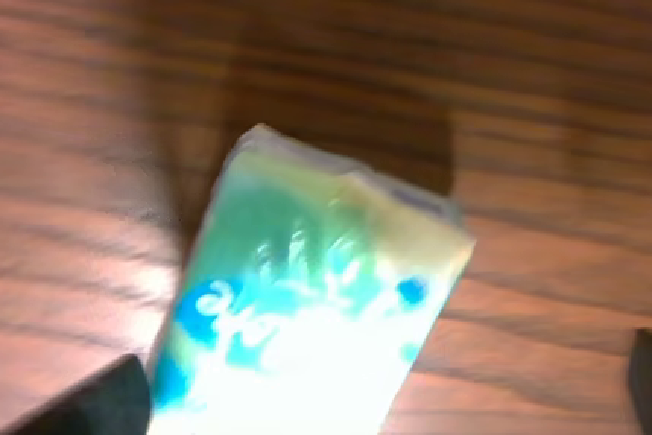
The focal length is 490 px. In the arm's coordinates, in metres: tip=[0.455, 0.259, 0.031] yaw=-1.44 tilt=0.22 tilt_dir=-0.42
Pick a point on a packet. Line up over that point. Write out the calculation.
Packet: at (332, 254)
Spot straight below the gripper: (369, 372)
Error right in the picture ~ -0.007 m
Error up in the picture ~ 0.025 m
Picture right, in the arm's axes = (cos(yaw), sin(yaw)) = (cos(-1.44), sin(-1.44)) = (0.130, -0.991)
Picture up, in the arm's axes = (-sin(yaw), cos(yaw)) = (0.991, 0.130)
Move = error right * picture right + error up * picture up = -0.007 * (0.130, -0.991) + 0.025 * (0.991, 0.130) = (0.024, 0.010) m
Goal = tip + move = (0.455, 0.259) + (0.024, 0.010) = (0.479, 0.269) m
Distance to move = sqrt(0.024**2 + 0.010**2) = 0.026 m
Lined up already (within 0.02 m)? 0.026 >= 0.02, so no
